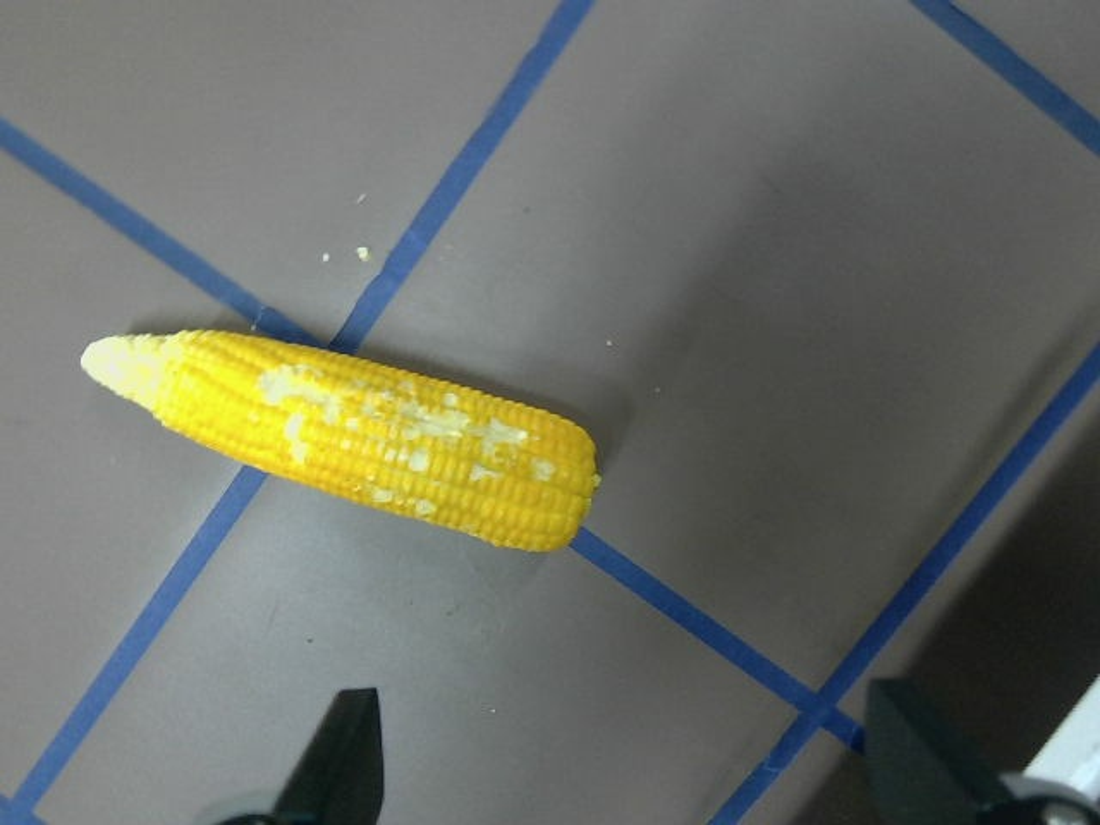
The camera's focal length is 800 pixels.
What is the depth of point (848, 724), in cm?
33.1
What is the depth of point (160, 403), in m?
0.271
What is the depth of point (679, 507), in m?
0.317
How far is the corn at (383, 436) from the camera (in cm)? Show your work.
Actual size ≈ 18.4 cm
Opposite edges: (90, 347), (590, 499)
Apparent size = √((590 - 90)² + (499 - 347)²) = 523 px
Distance = focal length × actual size / apparent size = 800 × 18.4 / 523 = 28.1 cm
